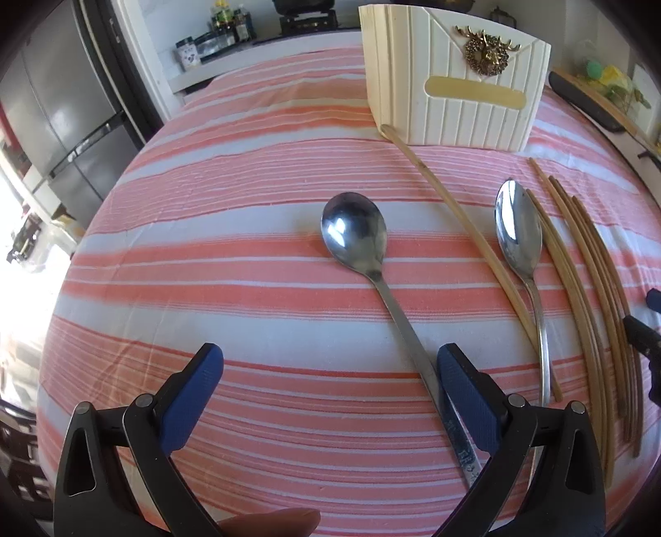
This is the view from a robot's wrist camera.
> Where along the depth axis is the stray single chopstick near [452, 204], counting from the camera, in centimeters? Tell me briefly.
Maybe 14.9 centimetres.
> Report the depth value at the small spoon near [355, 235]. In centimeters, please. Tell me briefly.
Depth: 12.8 centimetres.
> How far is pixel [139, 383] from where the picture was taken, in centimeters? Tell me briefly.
Around 11.5 centimetres.
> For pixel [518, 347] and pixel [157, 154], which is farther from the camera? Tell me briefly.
The more distant is pixel [157, 154].
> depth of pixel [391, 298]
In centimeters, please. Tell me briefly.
Close to 12.5 centimetres.
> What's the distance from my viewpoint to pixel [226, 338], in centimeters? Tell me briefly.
Pixel [226, 338] sits about 12.6 centimetres away.
